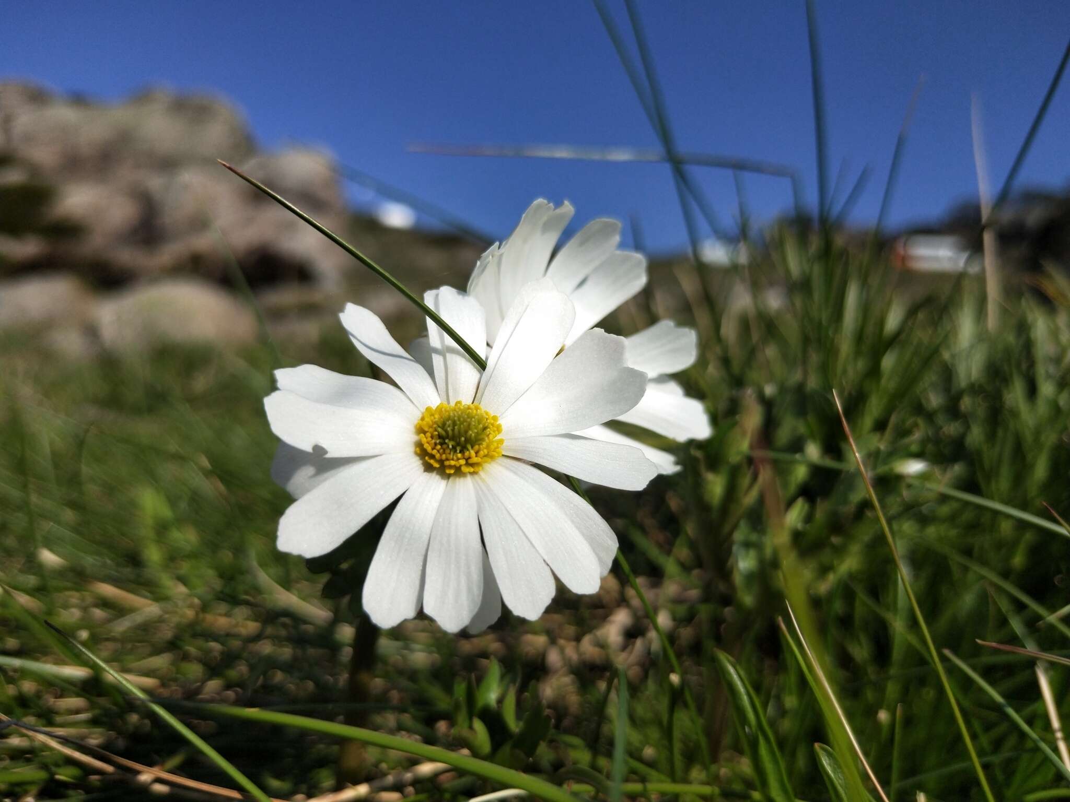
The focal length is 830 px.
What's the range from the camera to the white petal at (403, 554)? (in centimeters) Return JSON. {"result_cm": 10.8}
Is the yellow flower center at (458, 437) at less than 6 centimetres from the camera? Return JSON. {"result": false}
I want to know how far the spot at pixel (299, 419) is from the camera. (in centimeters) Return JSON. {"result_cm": 10.6}
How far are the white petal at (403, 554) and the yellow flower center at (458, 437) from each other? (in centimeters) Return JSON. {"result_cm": 1.8}
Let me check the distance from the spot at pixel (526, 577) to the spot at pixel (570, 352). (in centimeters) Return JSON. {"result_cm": 3.2}
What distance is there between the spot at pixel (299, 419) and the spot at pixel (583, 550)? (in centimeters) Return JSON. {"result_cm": 4.1}
